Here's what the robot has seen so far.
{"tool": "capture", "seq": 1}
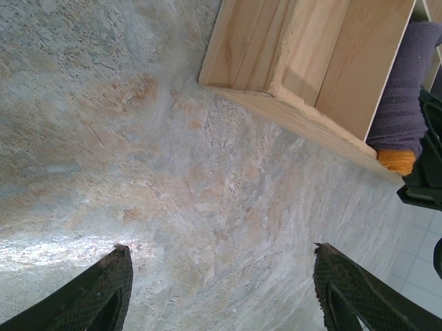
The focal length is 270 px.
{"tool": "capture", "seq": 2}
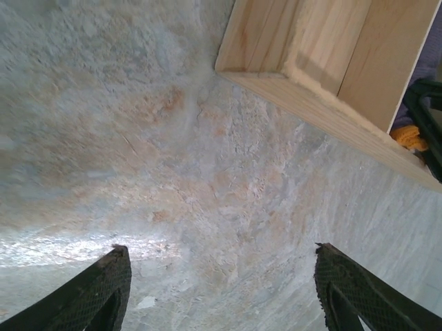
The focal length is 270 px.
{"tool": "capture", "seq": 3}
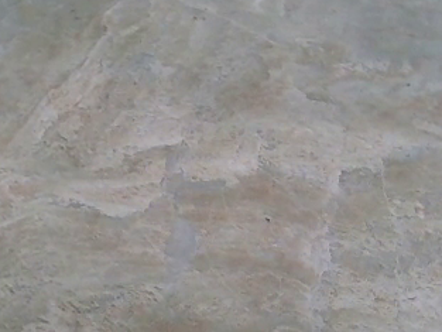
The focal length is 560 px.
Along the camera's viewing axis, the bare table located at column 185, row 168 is 24 centimeters out.
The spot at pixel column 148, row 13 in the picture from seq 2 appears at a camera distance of 12 centimeters.
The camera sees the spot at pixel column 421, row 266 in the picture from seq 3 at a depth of 20 centimeters.
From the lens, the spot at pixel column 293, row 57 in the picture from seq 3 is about 32 centimeters away.
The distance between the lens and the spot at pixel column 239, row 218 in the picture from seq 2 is 19 centimeters.
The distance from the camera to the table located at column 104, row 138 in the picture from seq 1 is 12 centimeters.
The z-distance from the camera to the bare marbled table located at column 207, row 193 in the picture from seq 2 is 16 centimeters.
